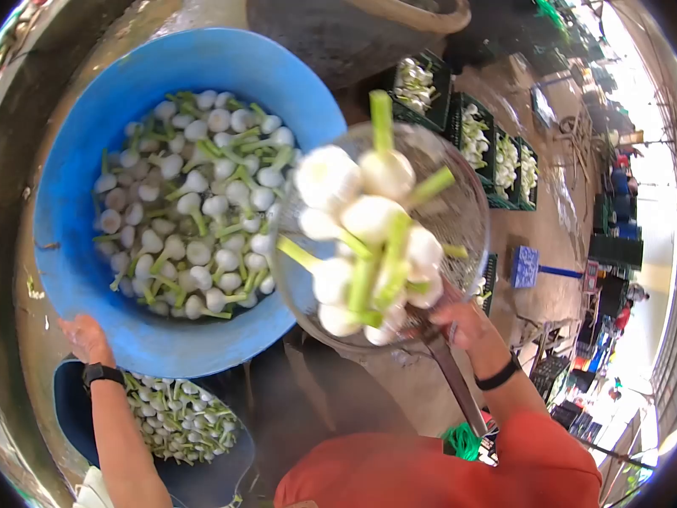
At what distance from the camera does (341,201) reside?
8.44 inches

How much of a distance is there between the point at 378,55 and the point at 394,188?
0.583m

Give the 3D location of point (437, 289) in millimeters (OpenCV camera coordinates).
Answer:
(122, 44, 304)

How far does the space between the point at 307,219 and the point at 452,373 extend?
0.990 ft

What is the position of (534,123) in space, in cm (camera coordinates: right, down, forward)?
(214.3, -138.4, 193.2)

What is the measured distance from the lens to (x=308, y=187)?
0.216 meters

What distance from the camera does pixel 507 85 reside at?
1662mm

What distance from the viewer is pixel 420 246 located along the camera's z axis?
232 mm

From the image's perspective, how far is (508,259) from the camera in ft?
5.616

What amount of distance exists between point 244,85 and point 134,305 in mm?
573

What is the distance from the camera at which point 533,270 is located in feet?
5.890

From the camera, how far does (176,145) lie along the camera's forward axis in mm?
461

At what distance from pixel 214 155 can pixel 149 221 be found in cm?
21.0

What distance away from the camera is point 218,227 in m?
0.519

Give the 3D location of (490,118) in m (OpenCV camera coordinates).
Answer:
(0.918, -0.802, 1.206)

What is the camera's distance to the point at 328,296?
0.249 metres

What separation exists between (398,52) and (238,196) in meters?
0.581

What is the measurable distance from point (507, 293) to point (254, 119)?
6.671ft
